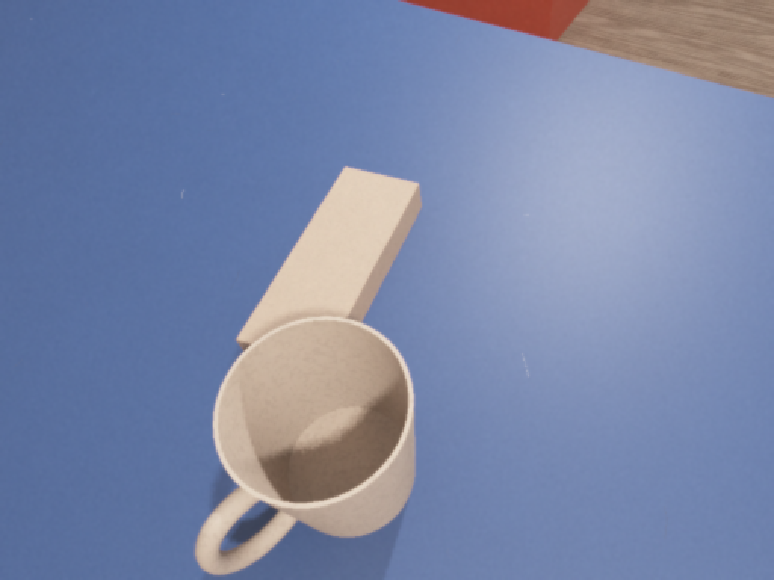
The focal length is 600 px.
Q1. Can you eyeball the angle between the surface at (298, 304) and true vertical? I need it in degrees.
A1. 90 deg.

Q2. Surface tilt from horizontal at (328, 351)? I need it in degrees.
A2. 85 deg.

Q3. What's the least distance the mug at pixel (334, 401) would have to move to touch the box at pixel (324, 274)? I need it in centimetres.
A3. 1.4 cm.

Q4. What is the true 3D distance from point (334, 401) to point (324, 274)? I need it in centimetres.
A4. 8.1 cm.

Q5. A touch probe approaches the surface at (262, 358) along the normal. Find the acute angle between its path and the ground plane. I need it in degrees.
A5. 5 deg.

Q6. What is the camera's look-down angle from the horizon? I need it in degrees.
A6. 55 deg.

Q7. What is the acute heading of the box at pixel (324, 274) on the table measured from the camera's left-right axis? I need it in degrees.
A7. 66 deg.

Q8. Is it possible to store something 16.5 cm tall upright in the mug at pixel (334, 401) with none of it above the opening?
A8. No.

